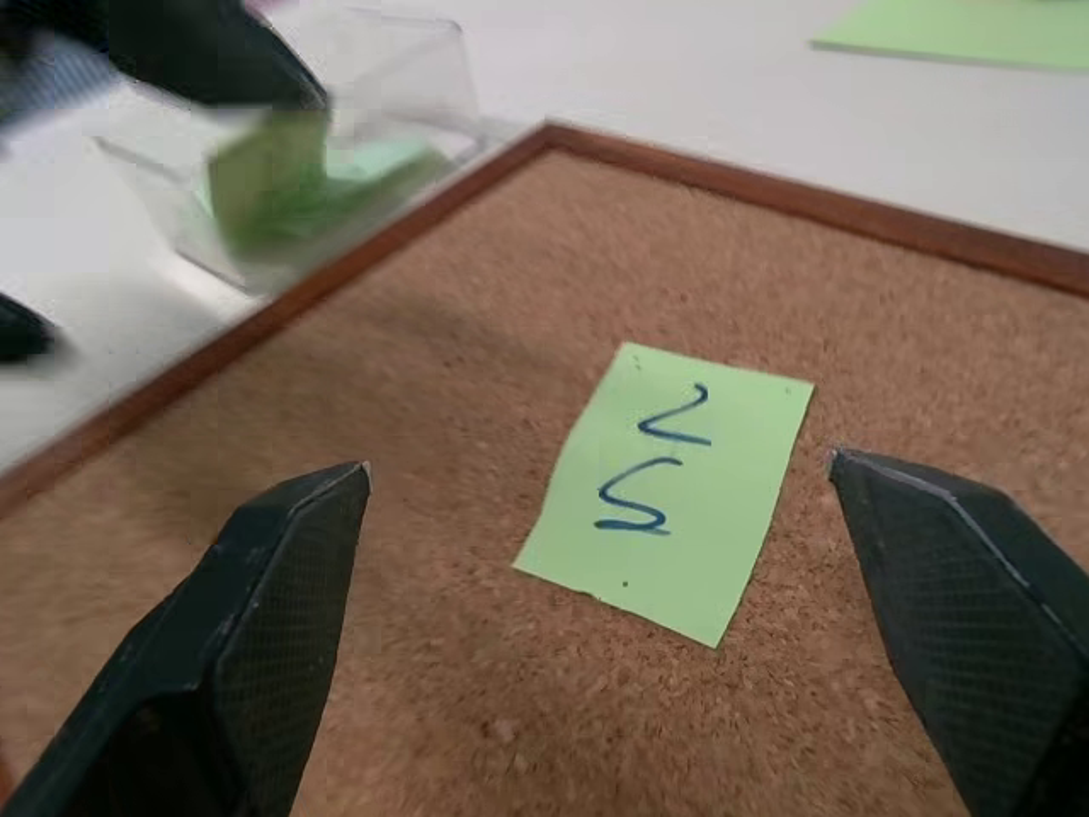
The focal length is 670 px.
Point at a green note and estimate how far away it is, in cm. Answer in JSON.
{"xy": [667, 477], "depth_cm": 16.0}
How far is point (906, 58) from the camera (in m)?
0.319
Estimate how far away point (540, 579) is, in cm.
14.8
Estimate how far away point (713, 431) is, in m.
0.167
